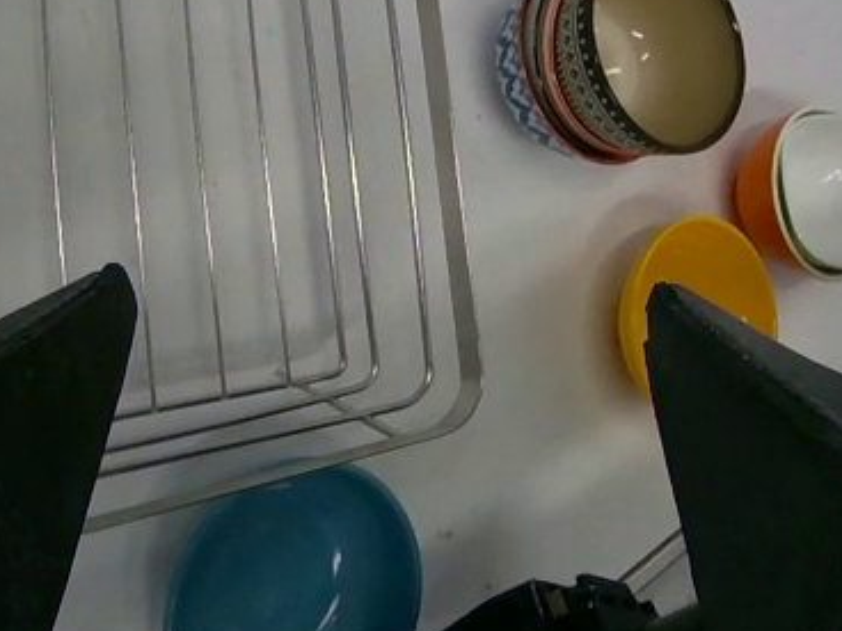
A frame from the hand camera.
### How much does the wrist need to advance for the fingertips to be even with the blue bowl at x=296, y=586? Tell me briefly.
3.8 cm more.

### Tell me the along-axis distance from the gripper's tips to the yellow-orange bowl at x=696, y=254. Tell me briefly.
23.7 cm or so.

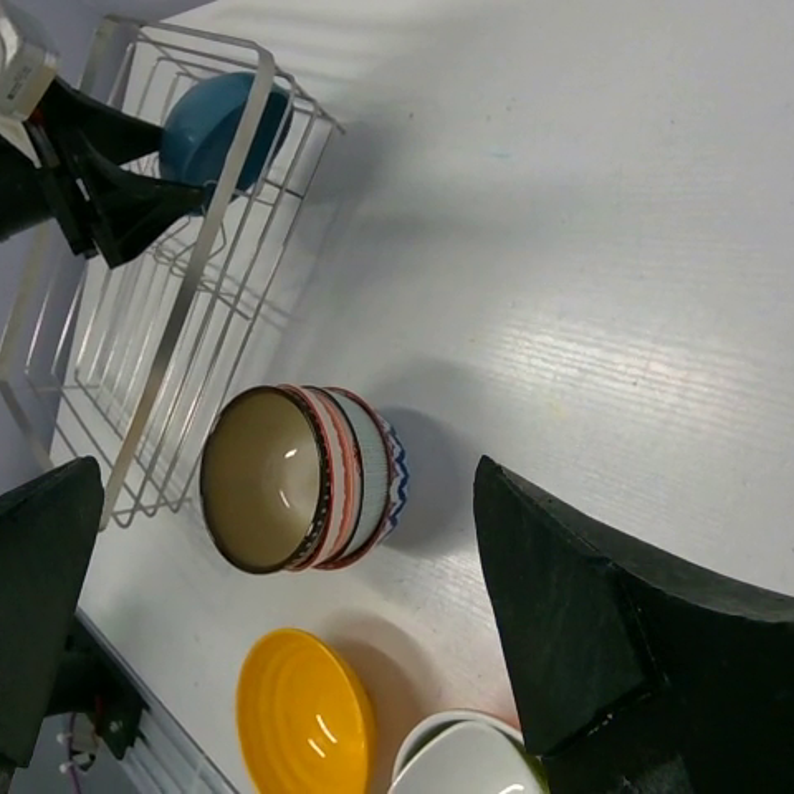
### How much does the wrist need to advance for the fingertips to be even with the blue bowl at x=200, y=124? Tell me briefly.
34.0 cm more.

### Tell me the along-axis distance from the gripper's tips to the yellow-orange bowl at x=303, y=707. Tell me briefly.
4.4 cm or so.

